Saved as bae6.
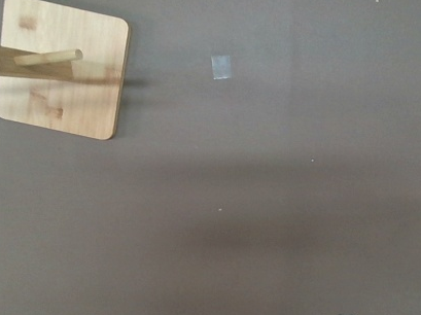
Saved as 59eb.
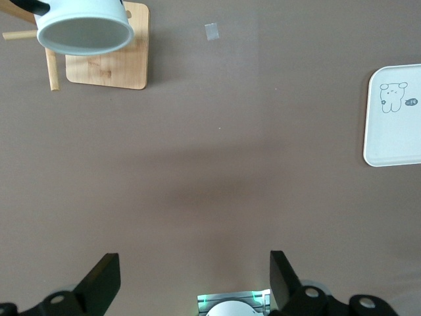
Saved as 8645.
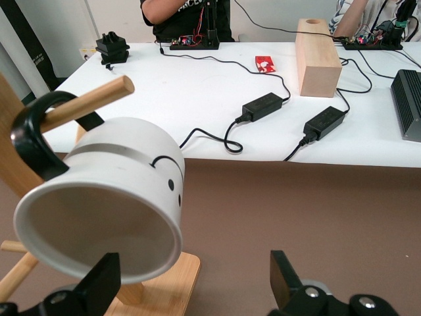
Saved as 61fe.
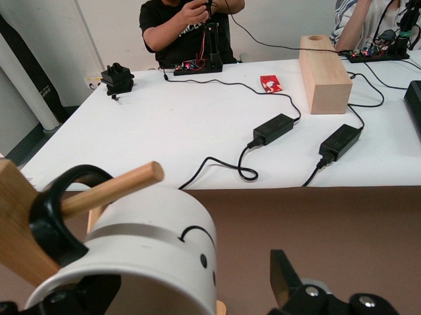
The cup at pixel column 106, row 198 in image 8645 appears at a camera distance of 7 in.
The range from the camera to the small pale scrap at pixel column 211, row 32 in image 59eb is 20 in.
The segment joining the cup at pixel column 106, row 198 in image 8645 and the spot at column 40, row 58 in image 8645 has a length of 92 in.
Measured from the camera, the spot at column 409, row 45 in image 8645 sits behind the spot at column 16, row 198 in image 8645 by 18 in.
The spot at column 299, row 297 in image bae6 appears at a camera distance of 22 in.
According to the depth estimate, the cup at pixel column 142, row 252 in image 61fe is 5 in from the camera.
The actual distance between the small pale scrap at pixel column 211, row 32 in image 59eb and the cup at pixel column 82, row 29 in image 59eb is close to 11 in.
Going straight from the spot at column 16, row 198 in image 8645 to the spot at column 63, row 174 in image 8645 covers 19 in.
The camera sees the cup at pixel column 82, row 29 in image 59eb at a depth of 12 in.
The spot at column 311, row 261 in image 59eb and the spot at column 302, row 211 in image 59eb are 6 in apart.
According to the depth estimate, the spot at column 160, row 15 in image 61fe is 48 in from the camera.
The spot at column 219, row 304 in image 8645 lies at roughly 14 in from the camera.
